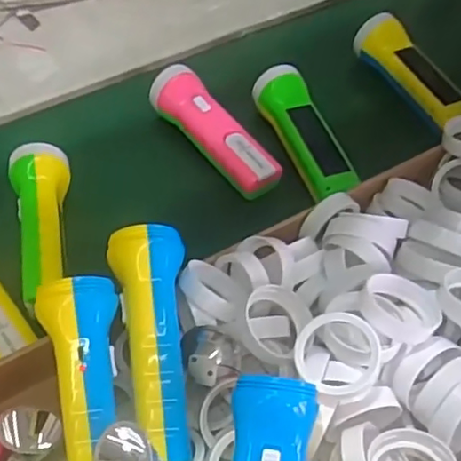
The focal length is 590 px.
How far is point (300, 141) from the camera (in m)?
0.551
